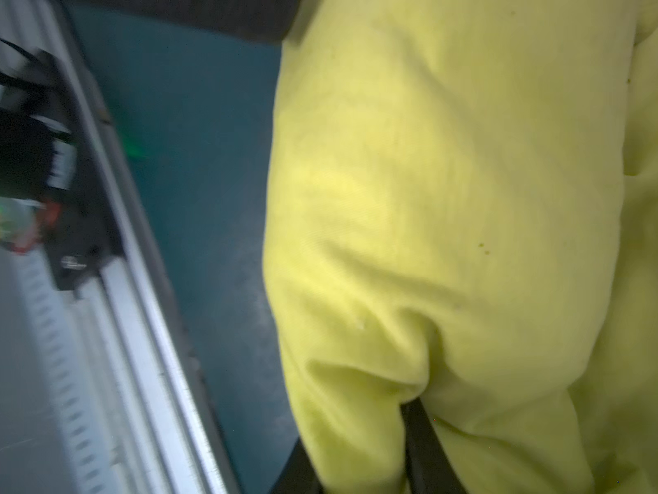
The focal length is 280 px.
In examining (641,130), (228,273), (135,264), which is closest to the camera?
(641,130)

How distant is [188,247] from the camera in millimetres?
226

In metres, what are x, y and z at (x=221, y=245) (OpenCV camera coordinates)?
(-0.078, -0.001, 0.214)

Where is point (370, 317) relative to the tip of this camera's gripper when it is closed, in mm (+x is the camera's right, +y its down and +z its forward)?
(-1, -34, -30)

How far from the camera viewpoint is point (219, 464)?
0.678 feet

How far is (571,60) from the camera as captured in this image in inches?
2.67

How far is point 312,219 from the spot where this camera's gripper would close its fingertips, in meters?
0.064

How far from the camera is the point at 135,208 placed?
24.8cm

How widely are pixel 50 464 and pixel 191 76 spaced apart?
0.327 meters

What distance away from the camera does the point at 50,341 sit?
27.3 cm

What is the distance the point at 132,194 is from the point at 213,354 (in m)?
0.145

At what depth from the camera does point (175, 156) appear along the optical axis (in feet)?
0.770

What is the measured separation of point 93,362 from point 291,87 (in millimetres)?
286

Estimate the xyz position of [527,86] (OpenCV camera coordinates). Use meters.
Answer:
(0.049, -0.037, 0.063)

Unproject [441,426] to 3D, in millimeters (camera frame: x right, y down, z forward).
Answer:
(36, 53, 85)

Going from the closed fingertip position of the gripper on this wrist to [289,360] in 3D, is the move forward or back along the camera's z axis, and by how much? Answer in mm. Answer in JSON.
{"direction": "back", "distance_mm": 20}

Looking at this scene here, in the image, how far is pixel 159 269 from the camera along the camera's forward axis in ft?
0.775

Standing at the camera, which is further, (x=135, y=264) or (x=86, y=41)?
(x=86, y=41)

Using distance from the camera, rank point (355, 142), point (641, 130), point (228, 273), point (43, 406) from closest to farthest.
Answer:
1. point (355, 142)
2. point (641, 130)
3. point (228, 273)
4. point (43, 406)

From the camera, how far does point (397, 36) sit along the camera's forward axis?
0.058 metres

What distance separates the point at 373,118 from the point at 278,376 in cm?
17.6

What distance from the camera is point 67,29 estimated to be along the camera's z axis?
29.3 centimetres

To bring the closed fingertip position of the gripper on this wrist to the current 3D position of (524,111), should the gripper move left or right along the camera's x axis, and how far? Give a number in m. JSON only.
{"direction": "right", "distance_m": 0.038}

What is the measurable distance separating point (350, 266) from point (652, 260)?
12.9 centimetres

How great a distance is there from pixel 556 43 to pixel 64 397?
0.384 metres

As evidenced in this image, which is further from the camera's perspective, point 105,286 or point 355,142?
point 105,286
